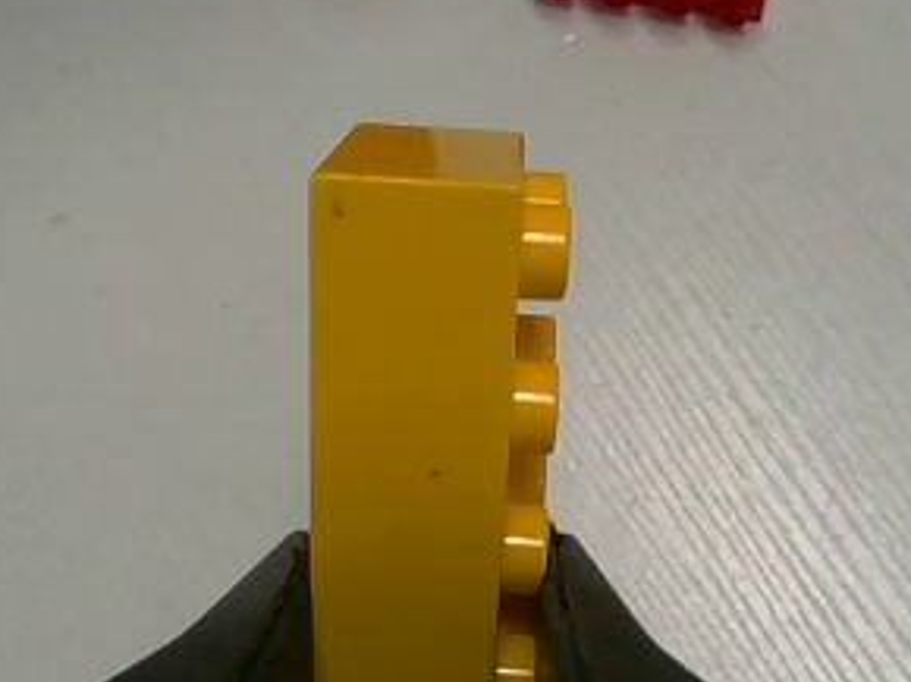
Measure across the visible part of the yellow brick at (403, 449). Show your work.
True size ≈ 2.4 cm
Opposite edges: (312, 449), (551, 449)
Size in pixels = 551 − 312 = 239 px
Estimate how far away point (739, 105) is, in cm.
33.0
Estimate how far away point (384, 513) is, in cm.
12.3
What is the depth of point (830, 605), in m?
0.29
